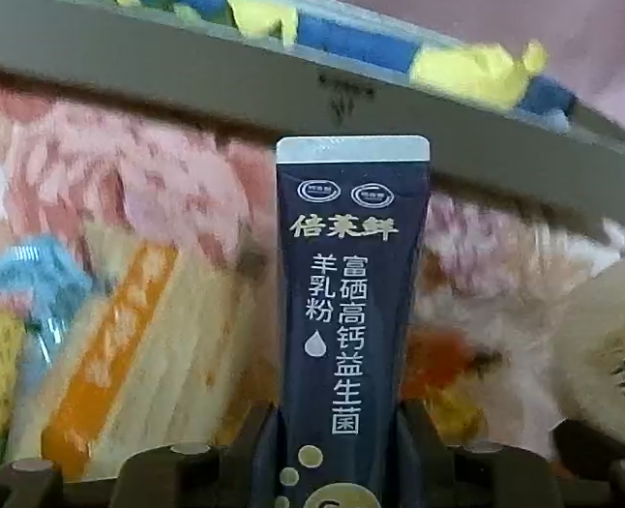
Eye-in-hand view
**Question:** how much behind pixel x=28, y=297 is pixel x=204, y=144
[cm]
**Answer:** It's 4.0 centimetres deeper.

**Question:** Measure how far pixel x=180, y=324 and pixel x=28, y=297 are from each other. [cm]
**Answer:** Looks like 8.3 centimetres.

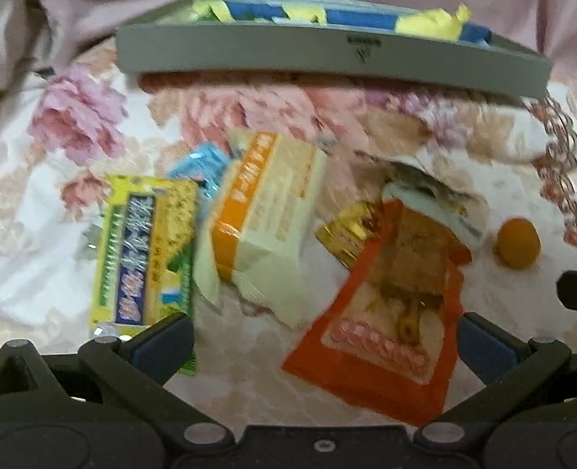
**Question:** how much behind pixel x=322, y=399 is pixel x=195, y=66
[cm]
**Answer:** It's 9.0 centimetres deeper.

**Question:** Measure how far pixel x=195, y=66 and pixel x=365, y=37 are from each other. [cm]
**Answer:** Looks like 12.3 centimetres.

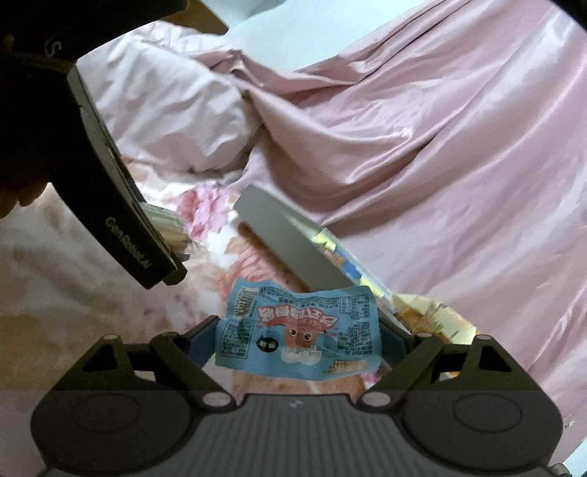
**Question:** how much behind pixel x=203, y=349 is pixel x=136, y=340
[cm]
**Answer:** It's 5.0 centimetres deeper.

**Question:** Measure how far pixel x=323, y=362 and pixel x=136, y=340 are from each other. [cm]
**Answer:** Looks like 13.1 centimetres.

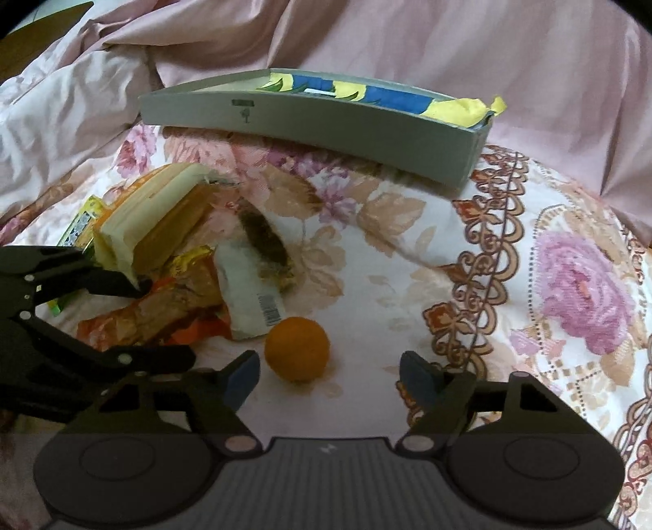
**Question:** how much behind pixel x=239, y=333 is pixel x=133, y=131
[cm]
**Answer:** It's 14.1 centimetres deeper.

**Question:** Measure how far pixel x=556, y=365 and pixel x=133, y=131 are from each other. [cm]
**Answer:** Looks like 53.1 centimetres.

